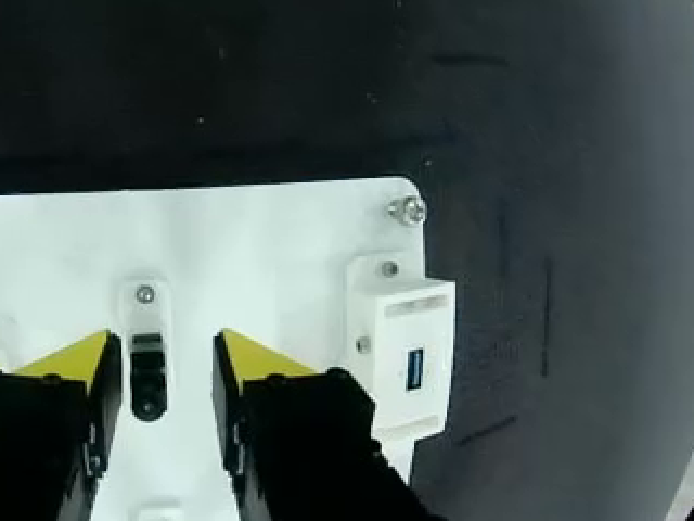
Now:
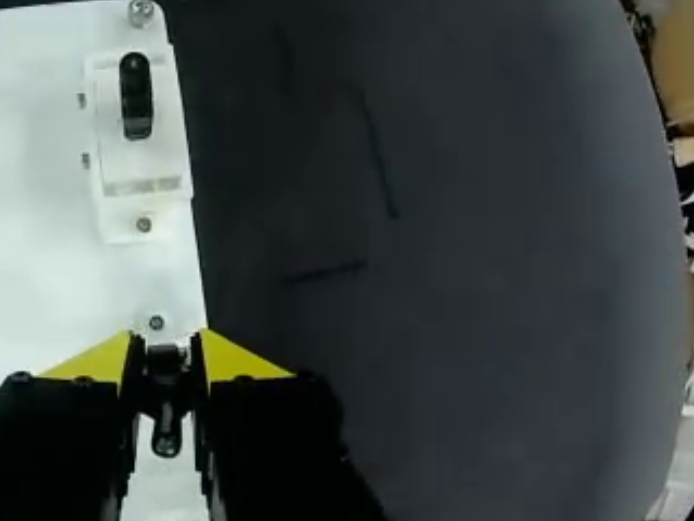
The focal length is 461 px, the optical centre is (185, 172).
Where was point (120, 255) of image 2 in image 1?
hidden
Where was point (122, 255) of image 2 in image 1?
hidden
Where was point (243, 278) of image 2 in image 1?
[444, 454]
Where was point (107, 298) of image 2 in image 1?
hidden
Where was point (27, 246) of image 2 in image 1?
hidden
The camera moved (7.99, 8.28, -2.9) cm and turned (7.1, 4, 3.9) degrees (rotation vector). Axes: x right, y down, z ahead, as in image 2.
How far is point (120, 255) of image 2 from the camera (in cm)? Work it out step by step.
In image 1: hidden, so can't triangulate
Estimated depth ≈ 14.4 cm
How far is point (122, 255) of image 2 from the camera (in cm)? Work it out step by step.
In image 1: hidden, so can't triangulate
Estimated depth ≈ 14.4 cm
